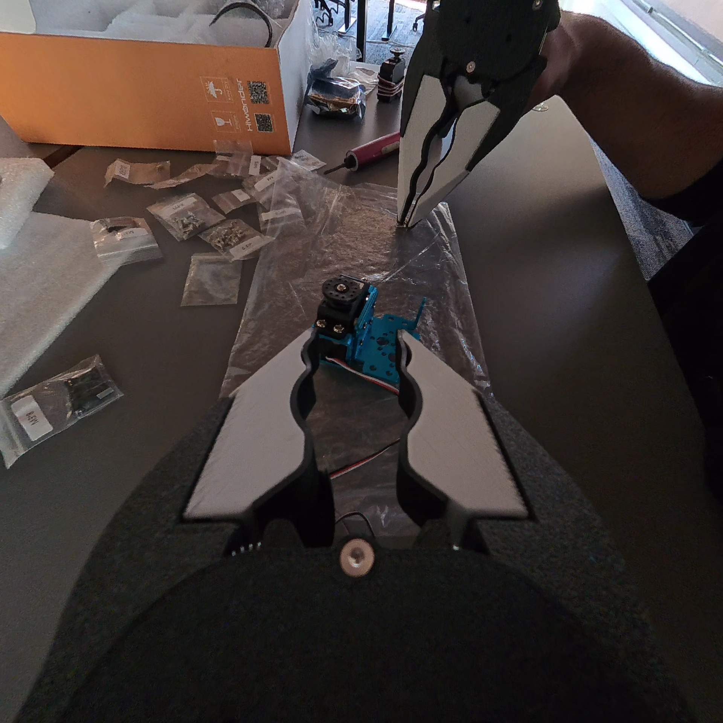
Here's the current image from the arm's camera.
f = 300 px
the point at x=430, y=128 to the point at x=208, y=360 depth separation:
0.035 metres
the point at x=2, y=274 ↔ the point at x=488, y=25 distance:
0.384 metres
the point at x=488, y=25 or the point at x=603, y=92 in front:
The point at x=488, y=25
the point at x=253, y=258 camera range:
0.254 metres
the point at x=49, y=186 camera depth:
0.289 metres
depth reading for the point at x=2, y=274:
0.225 metres
